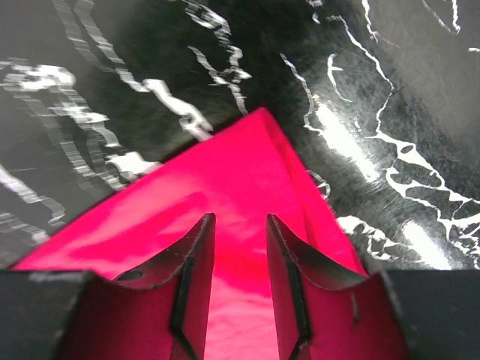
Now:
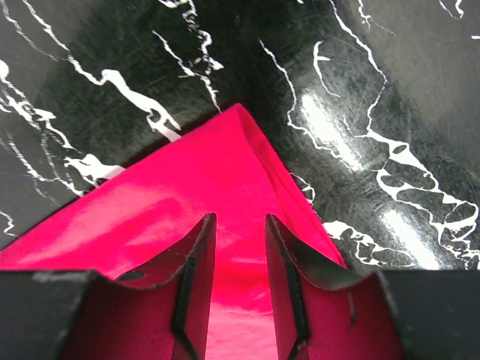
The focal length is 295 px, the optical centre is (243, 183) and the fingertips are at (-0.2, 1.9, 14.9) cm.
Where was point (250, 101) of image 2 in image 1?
[273, 105]
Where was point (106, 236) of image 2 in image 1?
[142, 225]
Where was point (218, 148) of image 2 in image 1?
[244, 147]
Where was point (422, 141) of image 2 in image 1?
[427, 142]
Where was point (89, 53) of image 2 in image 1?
[137, 65]
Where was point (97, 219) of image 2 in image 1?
[134, 209]
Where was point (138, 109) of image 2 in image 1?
[172, 113]
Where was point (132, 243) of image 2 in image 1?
[164, 232]
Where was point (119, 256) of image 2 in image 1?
[152, 244]
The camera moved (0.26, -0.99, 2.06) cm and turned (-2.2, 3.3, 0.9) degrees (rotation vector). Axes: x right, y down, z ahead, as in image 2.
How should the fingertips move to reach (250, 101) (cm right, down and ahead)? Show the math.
Match in image 1: (273, 105)
Lens distortion: small
Without the rotation = (273, 105) rotated by (2.2, -3.3, -0.9) degrees = (255, 93)
Disparity in y = 93 - 101 = -8 px, too small to triangulate
Estimated depth ~ 14.7 cm
Right of the camera = (x - centre x) * depth / focal length = (250 - 243) * 14.7 / 295 = 0.3 cm
Down from the camera = (y - centre y) * depth / focal length = (101 - 183) * 14.7 / 295 = -4.1 cm
Offset = (right, down, depth) - fingertips = (0.3, -4.1, 14.7) - (-0.2, 1.9, 14.9) = (0.5, -6.0, -0.2) cm
Is that point where the fingertips would close? no
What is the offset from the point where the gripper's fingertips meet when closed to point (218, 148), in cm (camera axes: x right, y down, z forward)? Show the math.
Match in image 1: (244, 147)
Lens distortion: small
Without the rotation = (244, 147) rotated by (2.2, -3.3, -0.9) degrees = (226, 136)
Disparity in y = 136 - 148 = -12 px
Pixels from centre = 136 - 183 = -47 px
Depth = (focal length * move down - pixels from centre * move ahead) / disparity = (295 * (-0.99) - (-47) * 2.06) / (-12) = (-292.05 - (-96.82)) / (-12) = -195.23 / (-12) = 16.3 cm
Right of the camera = (x - centre x) * depth / focal length = (218 - 243) * 16.3 / 295 = -1.4 cm
Down from the camera = (y - centre y) * depth / focal length = (148 - 183) * 16.3 / 295 = -1.9 cm
Offset = (right, down, depth) - fingertips = (-1.4, -1.9, 16.3) - (-0.2, 1.9, 14.9) = (-1.2, -3.8, 1.4) cm
Is that point where the fingertips would close? no
